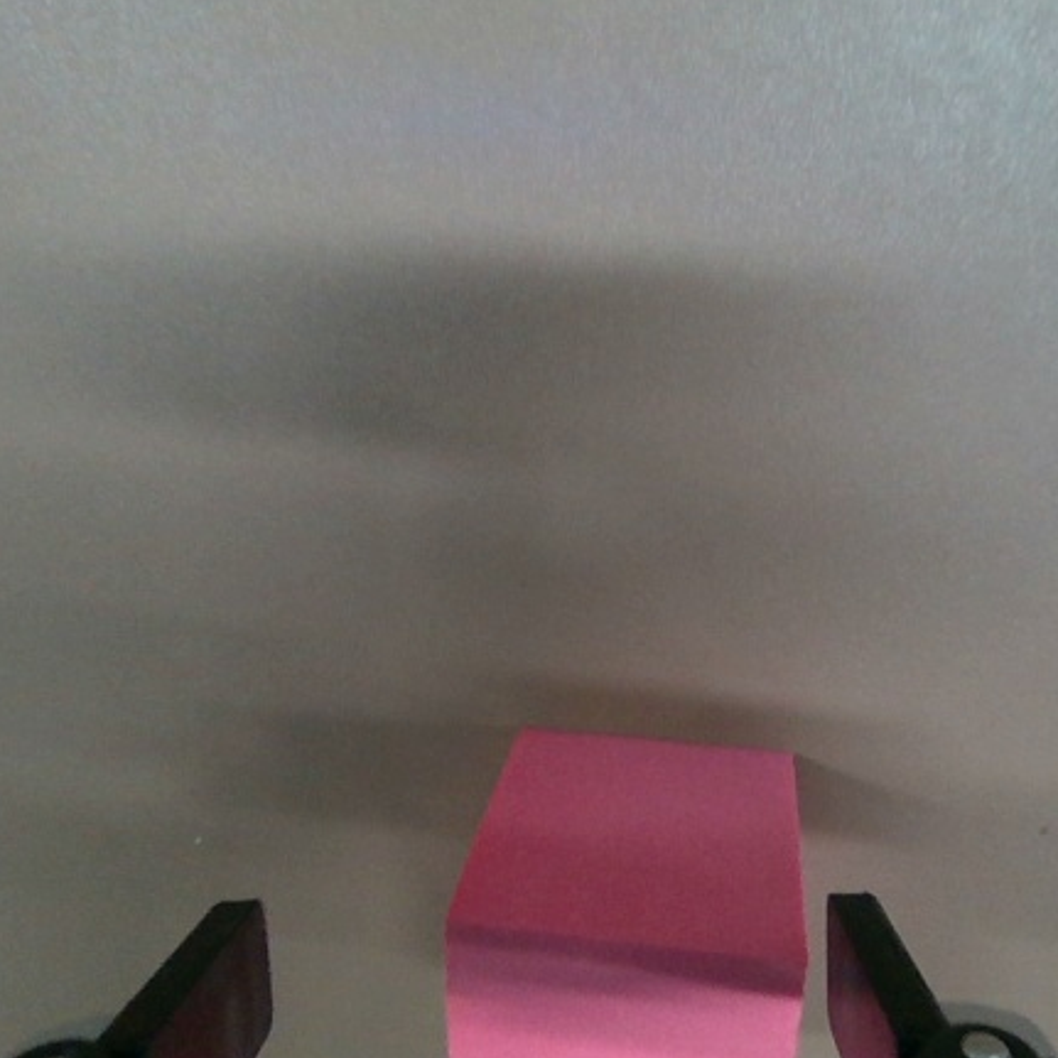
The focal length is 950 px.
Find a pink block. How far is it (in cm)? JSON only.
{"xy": [624, 916], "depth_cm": 14.6}
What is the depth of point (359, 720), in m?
0.21
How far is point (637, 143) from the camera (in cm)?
16.1
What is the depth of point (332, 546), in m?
0.20
